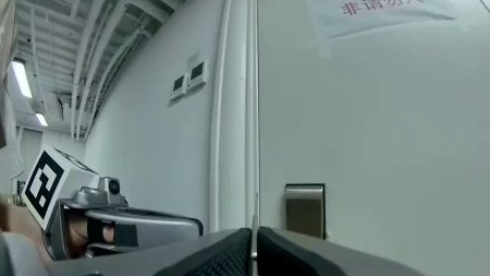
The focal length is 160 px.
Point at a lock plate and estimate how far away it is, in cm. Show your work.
Position in the image: (305, 208)
Endpoints: (285, 211), (325, 211)
Size in the image = 325 - 285 = 40 px
Actual size: about 6.7 cm
Depth = focal length * actual size / size in the image = 160 * 6.7 / 40 = 26.8 cm
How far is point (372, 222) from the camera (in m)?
0.205
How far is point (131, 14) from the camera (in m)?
0.854
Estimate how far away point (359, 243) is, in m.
0.209
